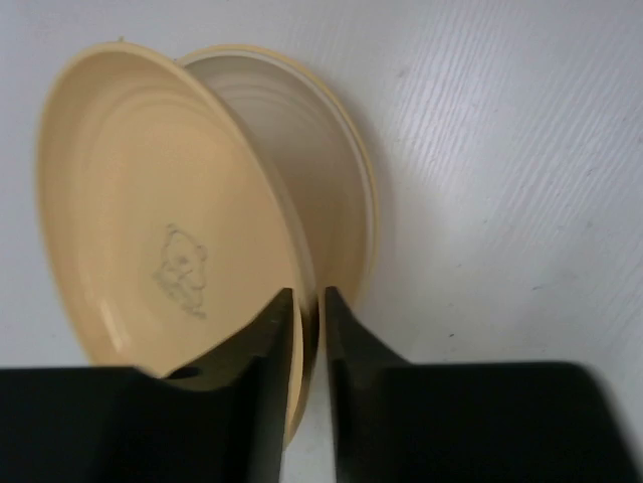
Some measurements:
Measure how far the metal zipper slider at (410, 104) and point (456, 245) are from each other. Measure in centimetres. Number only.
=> Not in the image.
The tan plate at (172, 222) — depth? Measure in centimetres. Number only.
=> 20.0
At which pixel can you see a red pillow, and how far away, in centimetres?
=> Not visible.
